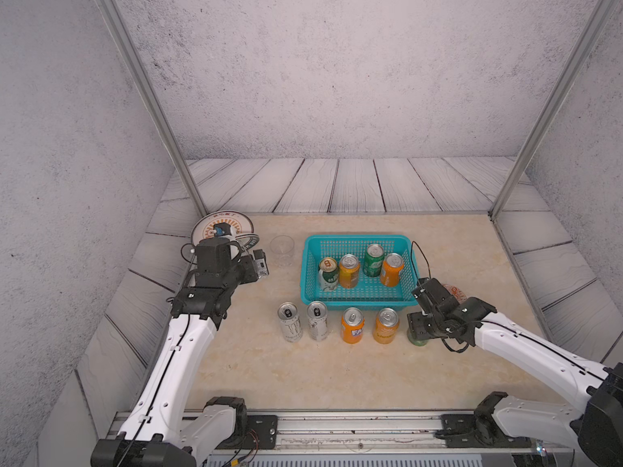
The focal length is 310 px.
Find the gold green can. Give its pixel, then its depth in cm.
(328, 284), 96.2 cm
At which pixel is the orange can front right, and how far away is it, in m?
(386, 323), 0.822 m
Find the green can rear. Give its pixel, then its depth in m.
(374, 259), 0.964 m
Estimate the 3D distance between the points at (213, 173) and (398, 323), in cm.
82.8
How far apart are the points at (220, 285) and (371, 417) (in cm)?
51.9
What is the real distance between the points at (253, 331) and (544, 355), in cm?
73.2
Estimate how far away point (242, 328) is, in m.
0.926
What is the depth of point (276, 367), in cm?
85.7
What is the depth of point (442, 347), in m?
0.885
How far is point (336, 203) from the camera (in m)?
1.234
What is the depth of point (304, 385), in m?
0.821
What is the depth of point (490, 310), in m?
0.574
